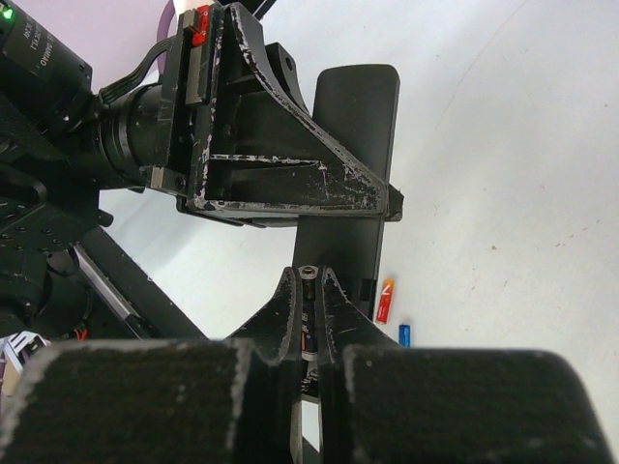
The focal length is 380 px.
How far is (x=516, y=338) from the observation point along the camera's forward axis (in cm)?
32.6

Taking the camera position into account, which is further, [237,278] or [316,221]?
[237,278]

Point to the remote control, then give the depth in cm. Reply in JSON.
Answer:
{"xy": [358, 126], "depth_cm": 17.4}

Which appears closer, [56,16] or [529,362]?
[529,362]

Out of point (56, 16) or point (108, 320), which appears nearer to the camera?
point (108, 320)

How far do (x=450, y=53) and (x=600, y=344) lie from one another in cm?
38.1

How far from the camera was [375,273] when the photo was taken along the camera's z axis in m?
0.181

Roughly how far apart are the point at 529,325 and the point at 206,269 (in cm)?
33.0

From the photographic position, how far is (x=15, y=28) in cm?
18.1

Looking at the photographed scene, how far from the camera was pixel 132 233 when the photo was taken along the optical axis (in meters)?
0.480

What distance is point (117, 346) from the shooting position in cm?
3.4

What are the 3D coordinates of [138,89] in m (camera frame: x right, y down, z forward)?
(-0.097, -0.081, 0.208)

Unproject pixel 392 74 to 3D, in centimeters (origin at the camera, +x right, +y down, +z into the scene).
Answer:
(3.6, -7.4, 17.4)

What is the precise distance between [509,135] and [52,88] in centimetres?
41.9

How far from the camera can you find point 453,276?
36.2 cm

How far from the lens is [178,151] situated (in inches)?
7.09

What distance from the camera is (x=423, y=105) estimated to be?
0.464 metres

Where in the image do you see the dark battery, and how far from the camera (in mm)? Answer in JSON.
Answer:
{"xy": [308, 275], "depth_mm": 134}

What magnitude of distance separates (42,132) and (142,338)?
0.840ft
